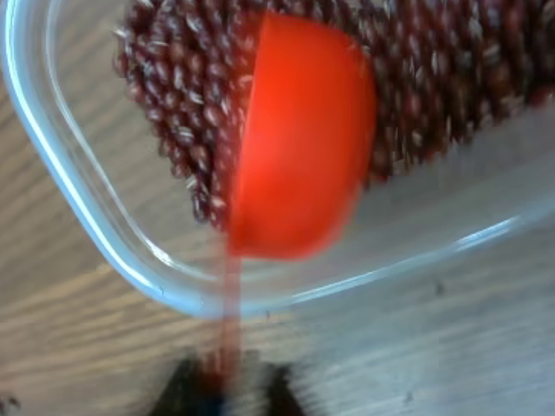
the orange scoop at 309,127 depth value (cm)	10.2
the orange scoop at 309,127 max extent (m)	0.054
